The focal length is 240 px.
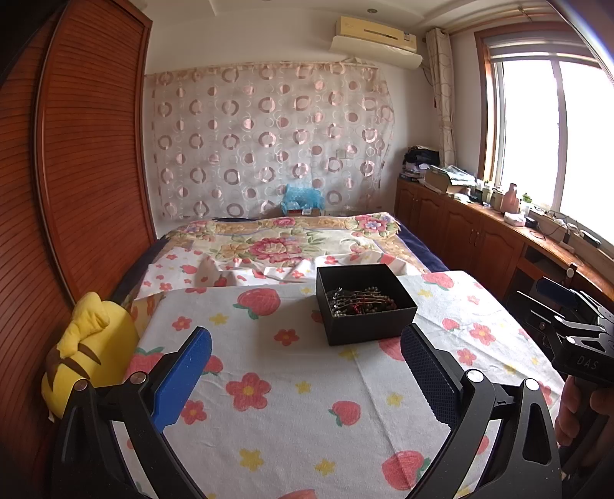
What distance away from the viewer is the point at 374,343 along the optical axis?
322mm

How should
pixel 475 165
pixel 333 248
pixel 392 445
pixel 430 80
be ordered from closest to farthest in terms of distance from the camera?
pixel 392 445 < pixel 333 248 < pixel 475 165 < pixel 430 80

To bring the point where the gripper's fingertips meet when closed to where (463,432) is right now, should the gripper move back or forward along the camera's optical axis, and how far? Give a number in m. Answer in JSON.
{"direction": "back", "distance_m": 0.091}

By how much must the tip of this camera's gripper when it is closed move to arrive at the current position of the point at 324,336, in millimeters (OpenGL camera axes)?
(26, -77, -208)

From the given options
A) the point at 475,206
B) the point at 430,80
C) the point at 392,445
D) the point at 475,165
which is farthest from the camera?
the point at 430,80

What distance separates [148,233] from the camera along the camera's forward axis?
1.11 metres

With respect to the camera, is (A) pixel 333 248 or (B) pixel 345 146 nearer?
(A) pixel 333 248

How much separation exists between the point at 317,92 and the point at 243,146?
0.83 metres

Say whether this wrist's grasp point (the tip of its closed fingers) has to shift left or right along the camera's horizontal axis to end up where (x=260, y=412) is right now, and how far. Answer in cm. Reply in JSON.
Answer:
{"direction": "left", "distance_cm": 5.2}

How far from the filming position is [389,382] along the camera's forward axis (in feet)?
0.86

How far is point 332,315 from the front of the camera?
0.30m

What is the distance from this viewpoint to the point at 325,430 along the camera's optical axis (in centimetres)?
20.8

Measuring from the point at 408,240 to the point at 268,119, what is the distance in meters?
1.52

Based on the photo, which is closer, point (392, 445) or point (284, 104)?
point (392, 445)

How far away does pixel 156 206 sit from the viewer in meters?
1.93

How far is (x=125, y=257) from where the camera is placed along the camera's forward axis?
871 mm

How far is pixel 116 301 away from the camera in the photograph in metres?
0.67

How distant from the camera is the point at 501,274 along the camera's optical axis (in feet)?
3.55

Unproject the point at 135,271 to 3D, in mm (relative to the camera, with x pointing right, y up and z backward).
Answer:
(-763, -46, -849)

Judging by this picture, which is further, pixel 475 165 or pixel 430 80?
pixel 430 80

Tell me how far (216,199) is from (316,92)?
134.4 centimetres

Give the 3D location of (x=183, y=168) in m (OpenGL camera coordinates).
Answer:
(-1.130, 0.846, -1.830)

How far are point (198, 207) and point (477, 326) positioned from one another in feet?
7.37

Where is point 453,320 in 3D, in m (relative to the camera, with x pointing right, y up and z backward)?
(0.262, -0.107, -0.354)

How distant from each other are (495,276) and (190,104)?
106.29 inches

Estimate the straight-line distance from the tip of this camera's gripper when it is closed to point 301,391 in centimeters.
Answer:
17.5

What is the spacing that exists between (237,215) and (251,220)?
2.269 ft
